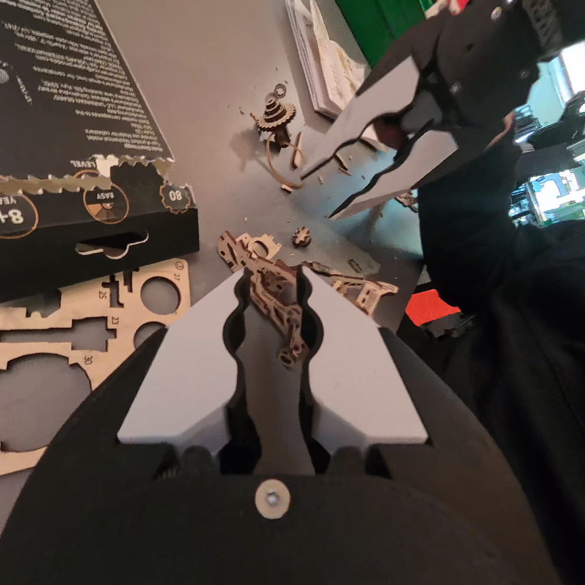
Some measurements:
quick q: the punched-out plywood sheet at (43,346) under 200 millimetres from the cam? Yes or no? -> Yes.
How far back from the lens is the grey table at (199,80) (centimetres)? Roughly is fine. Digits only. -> 22
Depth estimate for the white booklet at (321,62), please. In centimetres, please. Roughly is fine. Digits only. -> 34
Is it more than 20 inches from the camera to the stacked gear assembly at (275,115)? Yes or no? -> No.
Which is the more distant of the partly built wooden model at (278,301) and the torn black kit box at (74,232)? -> partly built wooden model
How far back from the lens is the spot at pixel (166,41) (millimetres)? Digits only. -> 206
